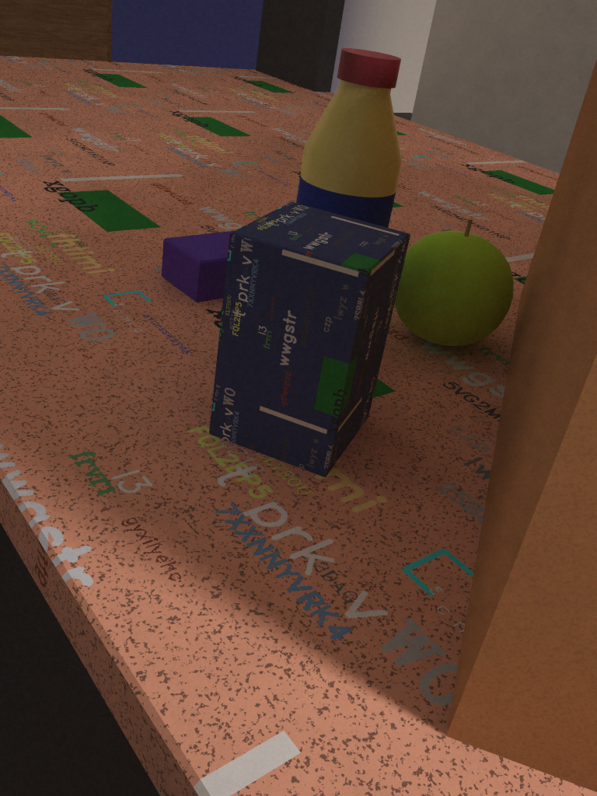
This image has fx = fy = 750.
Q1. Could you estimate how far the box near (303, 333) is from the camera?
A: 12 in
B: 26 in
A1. A

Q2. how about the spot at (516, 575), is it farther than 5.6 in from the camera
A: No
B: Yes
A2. B

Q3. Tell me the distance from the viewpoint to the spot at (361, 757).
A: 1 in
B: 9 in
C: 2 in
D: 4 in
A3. B

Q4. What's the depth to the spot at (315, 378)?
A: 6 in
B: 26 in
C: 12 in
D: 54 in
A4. C

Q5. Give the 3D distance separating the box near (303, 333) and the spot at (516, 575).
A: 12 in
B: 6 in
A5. B

